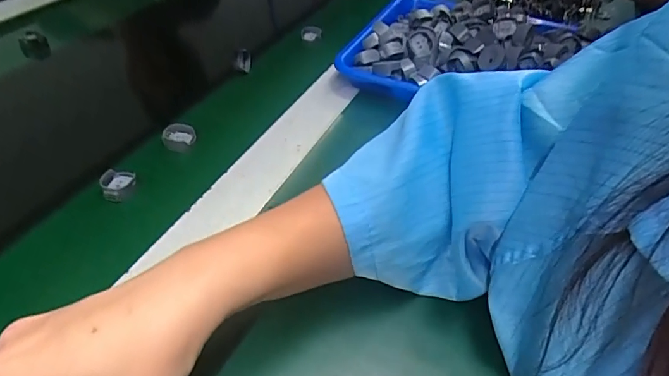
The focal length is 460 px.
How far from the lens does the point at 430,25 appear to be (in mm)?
523

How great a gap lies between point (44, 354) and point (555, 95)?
0.27 meters

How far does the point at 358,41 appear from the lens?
0.50 meters

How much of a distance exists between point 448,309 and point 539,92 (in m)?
0.15

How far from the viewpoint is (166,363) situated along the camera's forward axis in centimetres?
19.6

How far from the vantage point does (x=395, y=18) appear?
1.971 feet

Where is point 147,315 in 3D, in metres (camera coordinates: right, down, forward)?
(-0.079, 0.054, 0.193)

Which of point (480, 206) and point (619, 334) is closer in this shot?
point (619, 334)

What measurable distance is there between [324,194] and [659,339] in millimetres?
168

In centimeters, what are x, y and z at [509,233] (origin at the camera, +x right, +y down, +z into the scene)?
(9.3, 2.4, 24.2)

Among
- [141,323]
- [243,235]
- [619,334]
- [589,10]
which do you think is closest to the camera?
[619,334]

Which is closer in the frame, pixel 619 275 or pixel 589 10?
pixel 619 275

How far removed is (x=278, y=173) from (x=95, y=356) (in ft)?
0.74

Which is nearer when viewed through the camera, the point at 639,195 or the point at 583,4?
the point at 639,195

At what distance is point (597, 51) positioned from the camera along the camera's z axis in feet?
0.79

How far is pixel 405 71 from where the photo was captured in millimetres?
475

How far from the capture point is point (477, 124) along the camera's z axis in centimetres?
25.5

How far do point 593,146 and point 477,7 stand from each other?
0.39 m

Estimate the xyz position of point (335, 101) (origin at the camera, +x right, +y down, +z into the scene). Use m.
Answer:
(0.001, -0.090, 0.475)

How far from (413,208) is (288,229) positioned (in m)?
0.08

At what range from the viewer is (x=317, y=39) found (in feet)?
1.97

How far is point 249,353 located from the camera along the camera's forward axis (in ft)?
0.89

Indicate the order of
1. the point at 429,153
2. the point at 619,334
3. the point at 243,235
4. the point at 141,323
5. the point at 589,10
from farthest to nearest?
the point at 589,10 > the point at 429,153 > the point at 243,235 > the point at 141,323 > the point at 619,334
